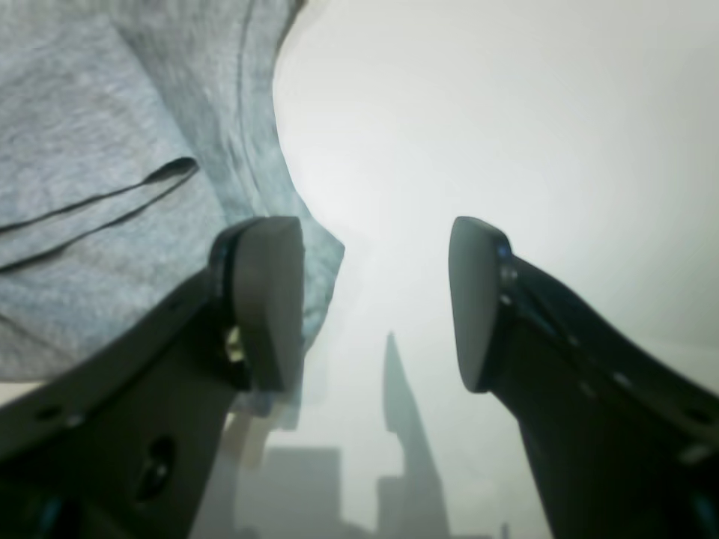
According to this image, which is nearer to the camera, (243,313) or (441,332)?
(243,313)

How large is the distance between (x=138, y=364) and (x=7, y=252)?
0.183 m

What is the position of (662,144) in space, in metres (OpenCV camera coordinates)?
(0.204, -0.084, 0.258)

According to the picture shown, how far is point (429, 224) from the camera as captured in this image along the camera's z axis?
0.747 feet

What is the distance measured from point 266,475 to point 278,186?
144 millimetres

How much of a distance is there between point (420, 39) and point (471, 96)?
0.150 feet

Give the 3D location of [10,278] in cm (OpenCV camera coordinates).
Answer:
(-15.7, 0.4, 19.9)

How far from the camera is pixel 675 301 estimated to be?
0.242 m

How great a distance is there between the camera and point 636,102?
25.9cm

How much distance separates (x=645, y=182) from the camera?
0.252 metres

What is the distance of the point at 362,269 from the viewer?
220 millimetres

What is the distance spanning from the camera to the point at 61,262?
203 mm

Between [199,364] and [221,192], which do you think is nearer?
[199,364]

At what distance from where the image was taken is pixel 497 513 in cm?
21.1

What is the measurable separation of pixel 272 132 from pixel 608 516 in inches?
8.52

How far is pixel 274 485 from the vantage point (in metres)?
0.200

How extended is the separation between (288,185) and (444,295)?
0.336 feet

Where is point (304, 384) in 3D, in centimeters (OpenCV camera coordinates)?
(-2.7, 5.7, 20.8)

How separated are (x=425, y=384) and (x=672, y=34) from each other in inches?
11.89

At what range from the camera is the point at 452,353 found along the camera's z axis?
219 millimetres
